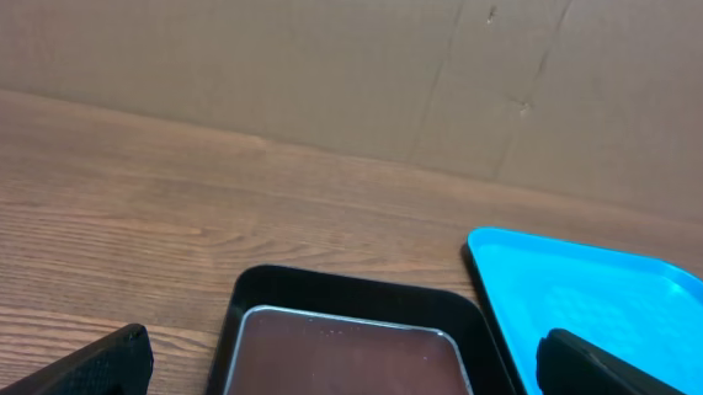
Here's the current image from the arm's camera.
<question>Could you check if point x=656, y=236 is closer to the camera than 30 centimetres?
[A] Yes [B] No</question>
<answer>B</answer>
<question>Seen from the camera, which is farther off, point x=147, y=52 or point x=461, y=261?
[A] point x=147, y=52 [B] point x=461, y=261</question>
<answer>A</answer>
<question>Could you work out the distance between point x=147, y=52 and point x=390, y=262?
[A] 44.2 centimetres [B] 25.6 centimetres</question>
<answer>A</answer>
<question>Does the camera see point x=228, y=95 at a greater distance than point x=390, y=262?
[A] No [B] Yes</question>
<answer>B</answer>
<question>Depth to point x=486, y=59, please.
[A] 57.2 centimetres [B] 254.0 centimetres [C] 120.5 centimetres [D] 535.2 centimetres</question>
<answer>A</answer>
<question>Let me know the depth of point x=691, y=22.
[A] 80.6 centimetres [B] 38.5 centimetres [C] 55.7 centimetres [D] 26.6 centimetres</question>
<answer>C</answer>
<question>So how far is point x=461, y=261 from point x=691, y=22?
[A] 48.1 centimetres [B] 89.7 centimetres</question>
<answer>A</answer>
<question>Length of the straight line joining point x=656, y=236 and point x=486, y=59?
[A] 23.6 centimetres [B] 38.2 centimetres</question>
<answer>B</answer>
